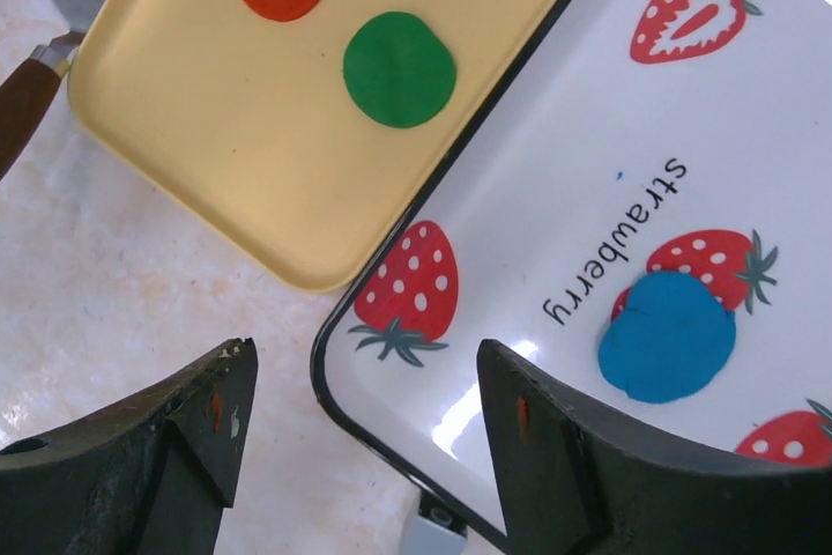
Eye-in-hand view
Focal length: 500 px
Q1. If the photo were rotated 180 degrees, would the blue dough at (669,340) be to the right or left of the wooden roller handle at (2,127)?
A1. left

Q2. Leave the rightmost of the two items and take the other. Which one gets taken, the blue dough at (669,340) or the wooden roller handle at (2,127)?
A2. the wooden roller handle

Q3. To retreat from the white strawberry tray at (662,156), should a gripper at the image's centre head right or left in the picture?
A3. left

